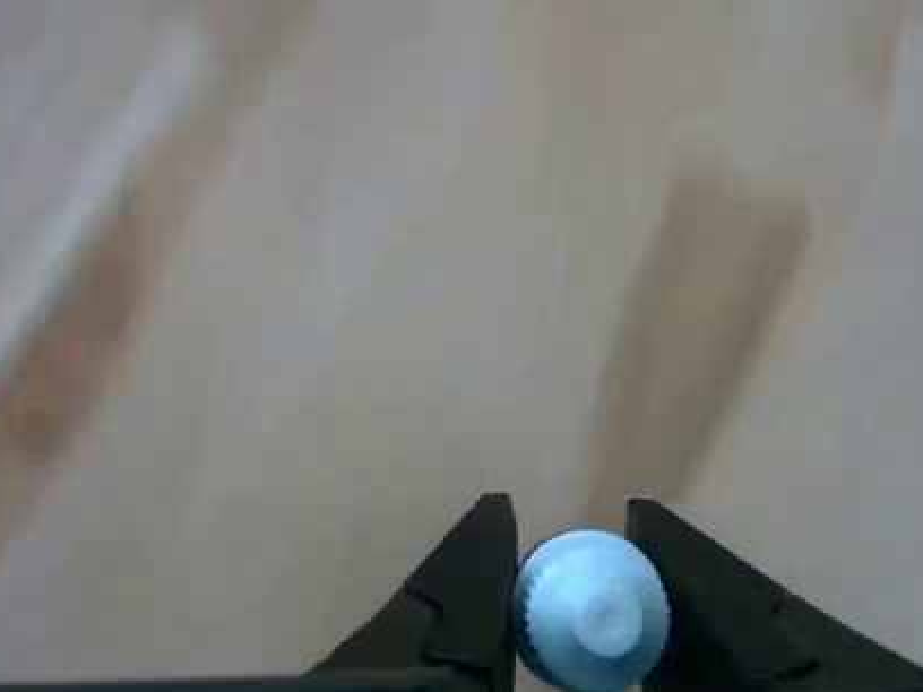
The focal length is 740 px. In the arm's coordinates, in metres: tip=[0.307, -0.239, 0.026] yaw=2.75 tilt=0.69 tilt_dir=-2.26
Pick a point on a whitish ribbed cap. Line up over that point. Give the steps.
Whitish ribbed cap: pixel (589, 609)
Going straight down, the gripper lands at: (550, 555)
Offset right in the image ≈ -0.012 m (measured parallel to the ground, though from here the point appears right of the landing spot)
Offset up in the image ≈ -0.012 m
Image right, in the arm's axes = (cos(yaw), sin(yaw)) = (cos(2.75), sin(2.75)) = (-0.924, 0.382)
Image up, in the arm's axes = (-sin(yaw), cos(yaw)) = (-0.382, -0.924)
Move = offset right · image right + offset up · image up = -0.012 · (-0.924, 0.382) + (-0.012) · (-0.382, -0.924) = (0.016, 0.007) m
Target = tip + move = (0.307, -0.239) + (0.016, 0.007) = (0.323, -0.232) m
Distance to move = √(0.016² + 0.007²) = 0.017 m
Lined up already (within 0.02 m)? 0.017 < 0.02, so yes
